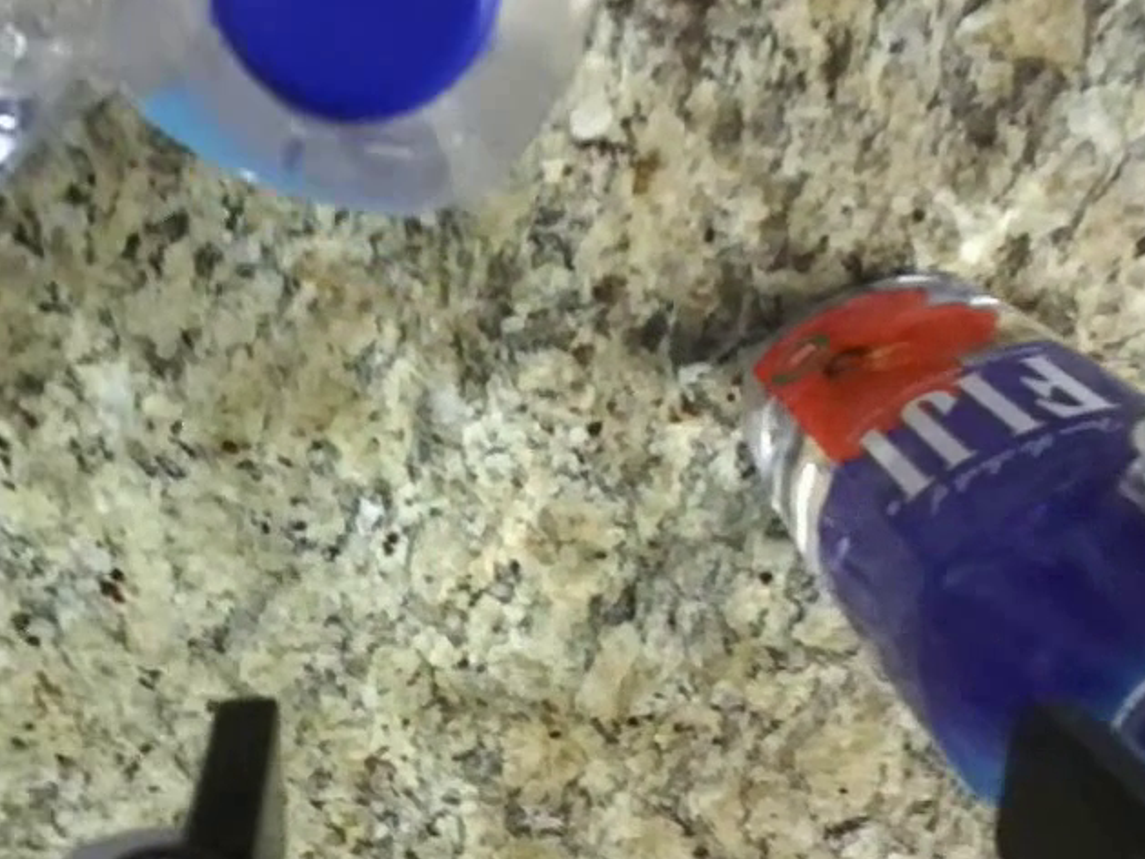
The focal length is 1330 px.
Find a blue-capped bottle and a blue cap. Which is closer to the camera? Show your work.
Blue-capped bottle: at (1043, 539), depth ~ 21.5 cm
Blue cap: at (357, 39), depth ~ 13.0 cm
Compare the depths: 13.0 < 21.5
Closer to the camera: blue cap
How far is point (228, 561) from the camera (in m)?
0.358
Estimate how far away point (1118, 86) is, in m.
0.307
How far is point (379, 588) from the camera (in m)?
0.363
